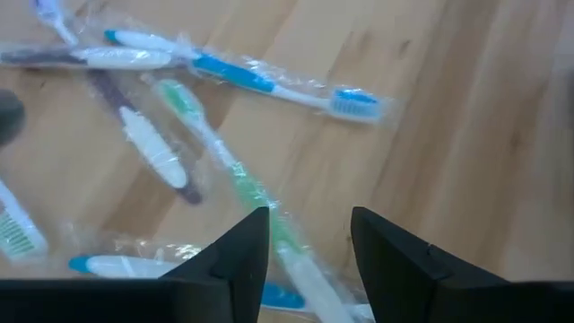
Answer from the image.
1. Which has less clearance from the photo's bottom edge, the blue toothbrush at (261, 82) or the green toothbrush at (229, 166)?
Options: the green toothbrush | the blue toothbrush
the green toothbrush
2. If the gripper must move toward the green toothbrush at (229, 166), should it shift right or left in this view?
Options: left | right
left
